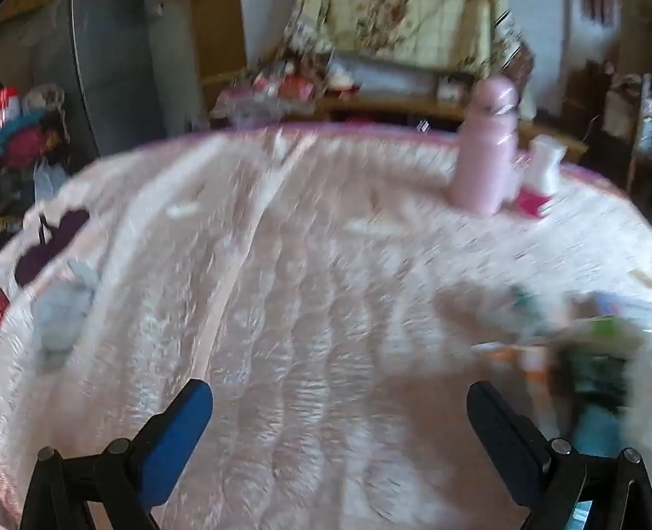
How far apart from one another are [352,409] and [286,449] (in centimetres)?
4.7

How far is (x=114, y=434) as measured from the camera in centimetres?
14.5

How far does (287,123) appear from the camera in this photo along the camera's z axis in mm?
1240

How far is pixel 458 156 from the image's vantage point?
11.92 inches

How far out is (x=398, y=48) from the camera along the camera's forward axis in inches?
44.32

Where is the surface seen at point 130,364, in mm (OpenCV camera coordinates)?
(-158, 74, 194)

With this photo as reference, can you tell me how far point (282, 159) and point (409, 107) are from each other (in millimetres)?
975

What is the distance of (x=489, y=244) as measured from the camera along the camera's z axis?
0.282 m

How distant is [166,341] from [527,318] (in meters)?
0.275

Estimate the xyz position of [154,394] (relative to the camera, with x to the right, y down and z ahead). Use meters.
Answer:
(-0.125, 0.089, 0.174)

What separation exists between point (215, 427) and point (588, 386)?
8.91 inches

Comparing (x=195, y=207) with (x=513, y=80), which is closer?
(x=195, y=207)

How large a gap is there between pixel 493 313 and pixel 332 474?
0.154 m

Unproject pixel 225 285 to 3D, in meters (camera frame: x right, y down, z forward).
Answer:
(-0.090, 0.017, 0.257)

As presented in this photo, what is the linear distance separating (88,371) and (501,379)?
324 mm

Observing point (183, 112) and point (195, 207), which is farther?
point (183, 112)

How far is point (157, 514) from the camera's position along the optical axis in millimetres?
110

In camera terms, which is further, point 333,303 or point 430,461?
point 333,303

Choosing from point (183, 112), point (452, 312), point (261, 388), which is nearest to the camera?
point (261, 388)

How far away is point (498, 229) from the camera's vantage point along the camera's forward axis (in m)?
0.303

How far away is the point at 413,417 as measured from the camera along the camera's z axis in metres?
0.158

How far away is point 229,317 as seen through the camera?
229 millimetres

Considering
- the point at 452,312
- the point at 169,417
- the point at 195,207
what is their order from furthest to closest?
the point at 195,207, the point at 452,312, the point at 169,417
